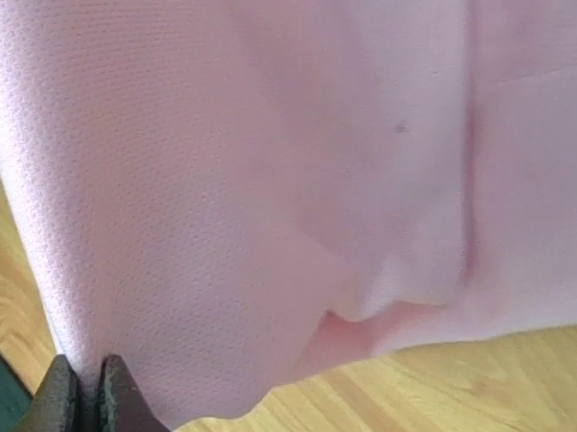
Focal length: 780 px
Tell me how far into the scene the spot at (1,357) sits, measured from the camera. Close to 39.9 centimeters.
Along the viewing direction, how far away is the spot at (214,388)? I'd estimate 16.3 centimeters.
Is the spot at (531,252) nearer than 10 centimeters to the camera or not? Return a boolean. false
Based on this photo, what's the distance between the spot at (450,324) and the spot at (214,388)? It's about 12.3 centimeters.
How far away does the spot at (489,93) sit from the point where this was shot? 26.5 centimeters.
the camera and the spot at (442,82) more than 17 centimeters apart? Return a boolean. true
